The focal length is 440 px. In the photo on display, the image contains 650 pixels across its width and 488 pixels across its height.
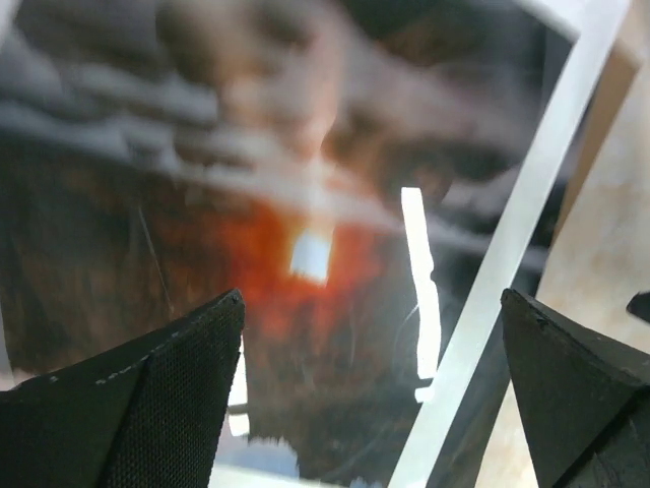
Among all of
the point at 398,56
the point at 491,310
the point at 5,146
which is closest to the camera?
the point at 5,146

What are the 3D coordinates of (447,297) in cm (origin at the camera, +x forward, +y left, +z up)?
(25.6, -7.3, -3.2)

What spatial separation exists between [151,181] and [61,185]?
0.036 meters

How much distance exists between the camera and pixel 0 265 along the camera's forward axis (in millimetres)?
204

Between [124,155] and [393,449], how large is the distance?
0.715ft

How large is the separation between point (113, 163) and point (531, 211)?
9.07 inches

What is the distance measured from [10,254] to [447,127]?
0.220 meters

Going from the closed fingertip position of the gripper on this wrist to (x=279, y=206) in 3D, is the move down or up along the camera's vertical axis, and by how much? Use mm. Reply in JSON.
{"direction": "up", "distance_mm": 38}

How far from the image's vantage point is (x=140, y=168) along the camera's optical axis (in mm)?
211

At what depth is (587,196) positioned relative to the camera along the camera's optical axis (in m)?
0.274

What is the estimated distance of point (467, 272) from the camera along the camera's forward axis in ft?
0.843

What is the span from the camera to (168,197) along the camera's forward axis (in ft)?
0.706

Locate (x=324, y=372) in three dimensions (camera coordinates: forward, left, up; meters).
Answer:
(0.245, 0.000, -0.071)

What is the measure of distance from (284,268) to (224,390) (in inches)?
4.17

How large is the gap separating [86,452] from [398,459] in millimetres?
232

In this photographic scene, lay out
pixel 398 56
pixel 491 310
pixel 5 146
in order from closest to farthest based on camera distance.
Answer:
pixel 5 146 → pixel 398 56 → pixel 491 310

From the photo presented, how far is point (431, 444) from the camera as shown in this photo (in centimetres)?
26.8

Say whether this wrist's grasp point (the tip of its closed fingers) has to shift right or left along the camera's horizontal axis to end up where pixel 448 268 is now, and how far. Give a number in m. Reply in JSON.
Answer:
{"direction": "right", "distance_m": 0.057}

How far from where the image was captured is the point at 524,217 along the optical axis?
261 mm

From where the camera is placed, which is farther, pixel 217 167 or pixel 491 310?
pixel 491 310

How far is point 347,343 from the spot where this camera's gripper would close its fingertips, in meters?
0.104

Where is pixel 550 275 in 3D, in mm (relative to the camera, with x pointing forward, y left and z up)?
(275, -149, -21)

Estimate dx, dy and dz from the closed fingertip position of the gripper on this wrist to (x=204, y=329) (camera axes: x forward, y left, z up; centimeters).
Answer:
(-3.2, 4.7, -0.3)

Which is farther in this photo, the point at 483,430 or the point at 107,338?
the point at 483,430

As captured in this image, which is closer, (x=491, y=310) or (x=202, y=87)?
(x=202, y=87)

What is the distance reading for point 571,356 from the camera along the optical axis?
0.299 feet

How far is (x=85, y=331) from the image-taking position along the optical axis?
0.215 metres
